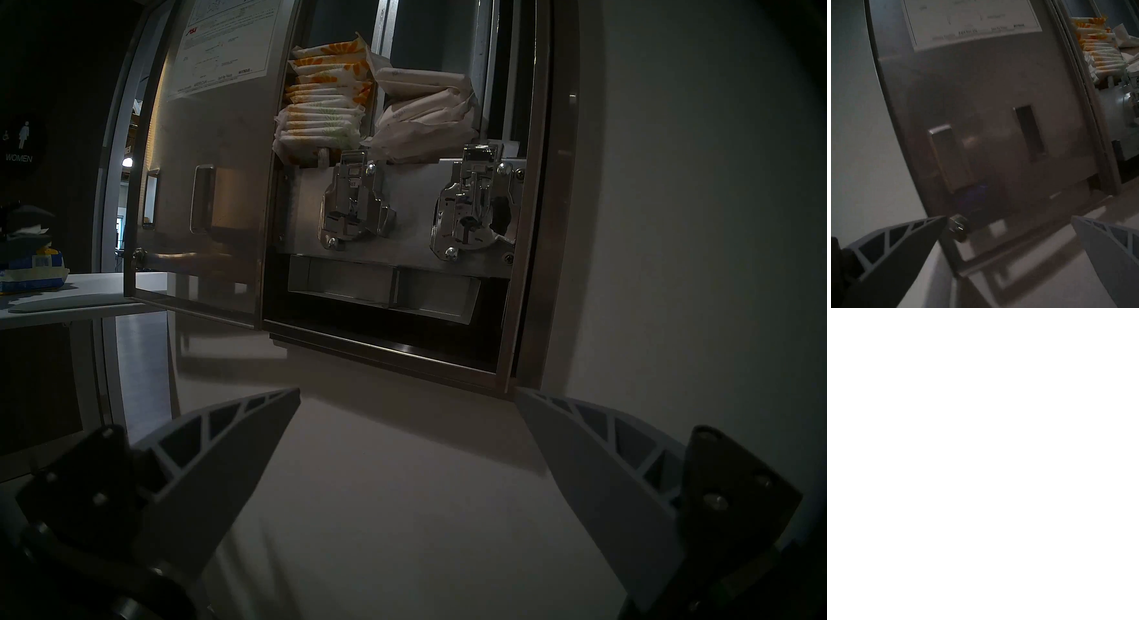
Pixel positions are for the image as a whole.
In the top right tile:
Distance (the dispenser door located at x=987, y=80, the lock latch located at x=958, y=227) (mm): 214
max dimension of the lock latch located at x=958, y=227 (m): 0.039
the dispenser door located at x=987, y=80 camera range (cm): 27.1
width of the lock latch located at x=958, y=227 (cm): 2.6
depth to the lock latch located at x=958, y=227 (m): 0.257
